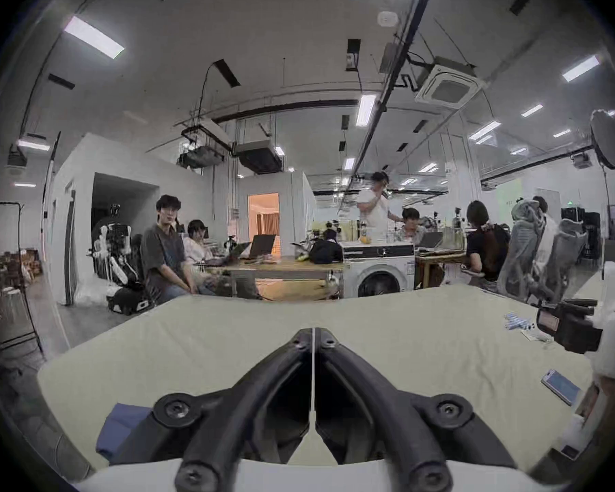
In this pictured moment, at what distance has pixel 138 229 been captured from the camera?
3851 millimetres

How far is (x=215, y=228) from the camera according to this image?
5.87m

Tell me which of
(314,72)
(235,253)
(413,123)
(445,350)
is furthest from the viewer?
(413,123)

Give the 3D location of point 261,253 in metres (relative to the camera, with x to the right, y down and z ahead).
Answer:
(-0.390, 0.063, 1.635)

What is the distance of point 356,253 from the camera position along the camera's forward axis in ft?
4.69

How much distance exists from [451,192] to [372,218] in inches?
214.26

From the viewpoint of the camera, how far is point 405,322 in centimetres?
72.1

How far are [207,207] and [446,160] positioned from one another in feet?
27.43

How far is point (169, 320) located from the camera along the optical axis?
2.387ft

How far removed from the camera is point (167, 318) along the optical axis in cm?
74.0

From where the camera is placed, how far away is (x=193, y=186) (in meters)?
5.14

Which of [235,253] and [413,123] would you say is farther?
[413,123]

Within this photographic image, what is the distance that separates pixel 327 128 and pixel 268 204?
381.0 cm

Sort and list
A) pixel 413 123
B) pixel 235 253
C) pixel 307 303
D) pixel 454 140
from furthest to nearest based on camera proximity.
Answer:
pixel 413 123
pixel 454 140
pixel 235 253
pixel 307 303

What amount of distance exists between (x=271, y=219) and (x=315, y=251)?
531.7 centimetres

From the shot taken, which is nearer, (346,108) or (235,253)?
(235,253)

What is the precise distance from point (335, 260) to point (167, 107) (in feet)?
22.95

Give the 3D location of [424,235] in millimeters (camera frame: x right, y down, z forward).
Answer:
(1154, -98, 1697)

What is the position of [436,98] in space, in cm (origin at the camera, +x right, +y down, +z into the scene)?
(223.7, -258.3, 223.9)

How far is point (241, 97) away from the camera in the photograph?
4381 millimetres

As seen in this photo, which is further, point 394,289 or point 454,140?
point 454,140

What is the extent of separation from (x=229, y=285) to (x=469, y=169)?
753.9 centimetres

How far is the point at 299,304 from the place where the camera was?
3.500 feet
